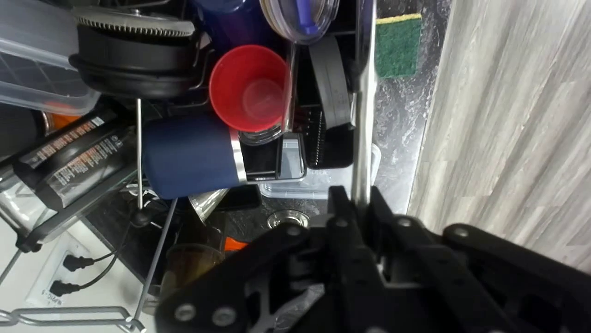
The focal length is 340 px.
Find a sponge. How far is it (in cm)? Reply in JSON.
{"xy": [399, 28], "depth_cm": 43.1}
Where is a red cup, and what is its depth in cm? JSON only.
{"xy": [247, 81], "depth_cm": 38.2}
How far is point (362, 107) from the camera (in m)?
0.143
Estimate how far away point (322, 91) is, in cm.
27.1
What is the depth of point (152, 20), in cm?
25.7
